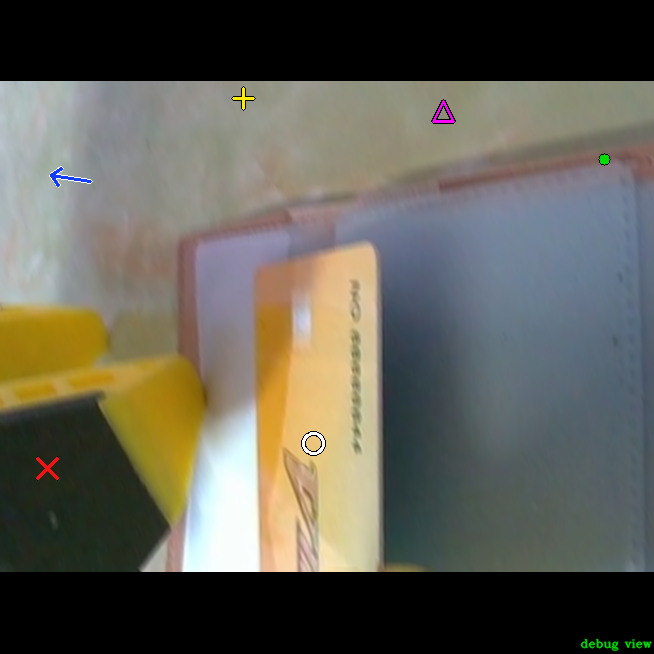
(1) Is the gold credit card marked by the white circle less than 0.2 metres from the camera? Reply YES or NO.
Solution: YES
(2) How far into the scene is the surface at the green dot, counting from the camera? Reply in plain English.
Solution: The camera sees the surface at the green dot at a depth of 0.089 metres.
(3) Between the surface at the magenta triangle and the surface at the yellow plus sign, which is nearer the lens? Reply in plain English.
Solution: The surface at the yellow plus sign and the surface at the magenta triangle differ in depth, and the closer of them is the surface at the magenta triangle.
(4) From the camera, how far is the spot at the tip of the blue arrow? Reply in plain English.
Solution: Relative to the camera, the spot at the tip of the blue arrow sits at a depth of 0.289 metres.
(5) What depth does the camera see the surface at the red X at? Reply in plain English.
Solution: The picture puts the surface at the red X at a depth of 0.129 metres.
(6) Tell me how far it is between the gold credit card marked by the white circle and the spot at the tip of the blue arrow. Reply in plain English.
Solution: Straight-line distance, the gold credit card marked by the white circle to the spot at the tip of the blue arrow: 0.229 metres.
